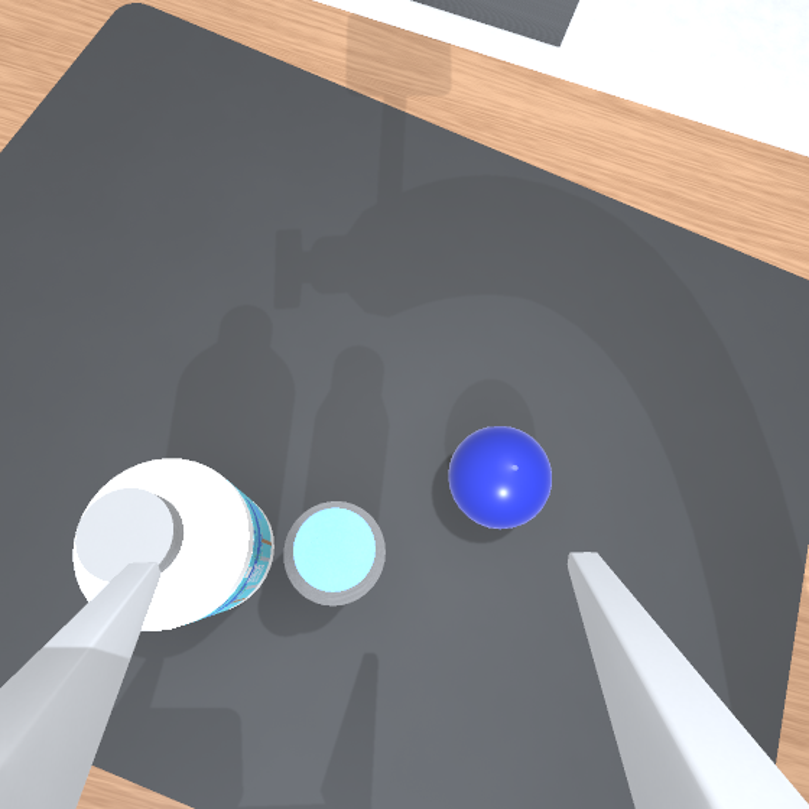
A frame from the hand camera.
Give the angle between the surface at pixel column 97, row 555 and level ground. 0 degrees.
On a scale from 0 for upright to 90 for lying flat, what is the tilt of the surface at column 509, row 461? 81 degrees.
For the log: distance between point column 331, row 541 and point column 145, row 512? 6.4 centimetres.
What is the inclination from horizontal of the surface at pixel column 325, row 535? 0 degrees.
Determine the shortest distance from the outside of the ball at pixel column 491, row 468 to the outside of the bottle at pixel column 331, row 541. 4.9 centimetres.
